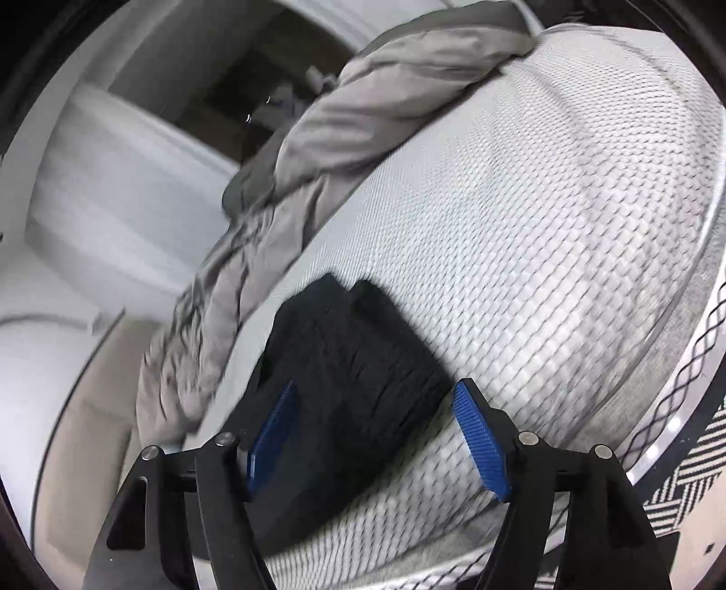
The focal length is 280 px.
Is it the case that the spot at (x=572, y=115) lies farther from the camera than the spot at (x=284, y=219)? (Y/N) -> N
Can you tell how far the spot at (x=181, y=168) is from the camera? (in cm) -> roughly 160.4 cm
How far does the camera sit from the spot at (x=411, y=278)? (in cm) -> roughly 25.5 cm
